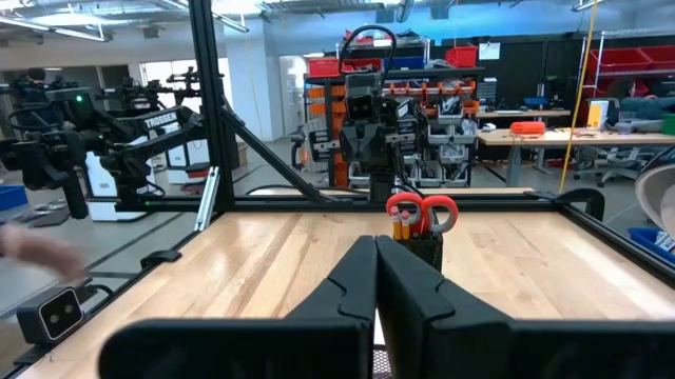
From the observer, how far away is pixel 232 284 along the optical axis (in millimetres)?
488

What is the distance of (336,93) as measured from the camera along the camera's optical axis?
2677mm

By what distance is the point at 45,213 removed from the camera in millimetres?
3300

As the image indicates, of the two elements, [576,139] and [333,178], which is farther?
[333,178]

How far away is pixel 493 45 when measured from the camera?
3776 millimetres

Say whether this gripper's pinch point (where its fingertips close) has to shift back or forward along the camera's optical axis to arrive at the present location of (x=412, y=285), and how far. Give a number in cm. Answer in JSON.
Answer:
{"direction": "back", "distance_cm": 3.9}

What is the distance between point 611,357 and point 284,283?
1.564ft

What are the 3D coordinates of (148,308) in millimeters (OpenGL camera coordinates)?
(-247, -153, -440)

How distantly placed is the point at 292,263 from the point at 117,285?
0.258m

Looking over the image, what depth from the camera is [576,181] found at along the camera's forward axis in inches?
132.05

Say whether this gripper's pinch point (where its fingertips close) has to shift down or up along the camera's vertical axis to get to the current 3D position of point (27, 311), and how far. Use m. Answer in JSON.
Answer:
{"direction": "down", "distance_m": 0.109}

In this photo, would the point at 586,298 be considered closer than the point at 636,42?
Yes

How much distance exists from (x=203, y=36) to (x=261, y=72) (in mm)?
4360

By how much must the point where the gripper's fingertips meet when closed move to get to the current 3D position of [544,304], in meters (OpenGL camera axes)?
(0.237, -0.119, -0.301)

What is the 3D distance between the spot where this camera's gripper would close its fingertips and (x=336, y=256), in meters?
0.459

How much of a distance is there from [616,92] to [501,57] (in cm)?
114.3

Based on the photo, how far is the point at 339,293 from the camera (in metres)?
0.068

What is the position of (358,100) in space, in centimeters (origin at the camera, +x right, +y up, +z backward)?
(3.2, 15.0, -56.8)

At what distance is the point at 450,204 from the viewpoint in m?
0.328

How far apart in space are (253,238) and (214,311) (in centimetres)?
22.2

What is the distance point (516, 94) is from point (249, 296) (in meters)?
4.176

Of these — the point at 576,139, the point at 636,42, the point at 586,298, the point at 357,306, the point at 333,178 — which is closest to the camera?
the point at 357,306

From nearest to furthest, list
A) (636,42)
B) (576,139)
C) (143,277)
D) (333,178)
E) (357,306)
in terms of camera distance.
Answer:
(357,306), (143,277), (576,139), (333,178), (636,42)

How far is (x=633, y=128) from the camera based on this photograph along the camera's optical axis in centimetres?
193.8

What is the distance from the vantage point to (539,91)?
3.744m

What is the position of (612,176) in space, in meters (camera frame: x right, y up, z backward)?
(2.783, 0.149, -3.464)

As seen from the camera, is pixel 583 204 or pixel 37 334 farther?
pixel 583 204
